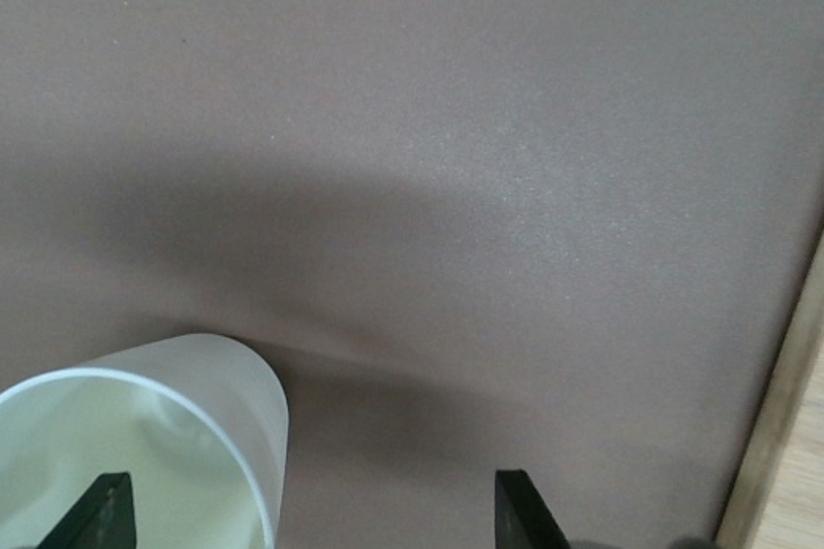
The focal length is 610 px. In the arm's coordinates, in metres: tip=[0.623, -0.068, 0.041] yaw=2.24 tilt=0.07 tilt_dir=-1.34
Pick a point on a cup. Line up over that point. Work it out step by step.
Cup: at (21, 470)
Spot straight below the gripper: (327, 422)
Error right in the image ≈ -0.071 m
Error up in the image ≈ 0.009 m, ignoring height (the point only appears below the landing spot because of the viewpoint)
Image right, in the arm's axes = (cos(yaw), sin(yaw)) = (cos(2.24), sin(2.24)) = (-0.620, 0.784)
Image up, in the arm's axes = (-sin(yaw), cos(yaw)) = (-0.784, -0.620)
Move = error right × image right + error up × image up = -0.071 × (-0.620, 0.784) + 0.009 × (-0.784, -0.620) = (0.037, -0.061) m
Goal = tip + move = (0.623, -0.068) + (0.037, -0.061) = (0.660, -0.129) m
Distance to move = √(0.037² + (-0.061)²) = 0.071 m
Already lined up (within 0.02 m)? 0.071 ≥ 0.02, so no
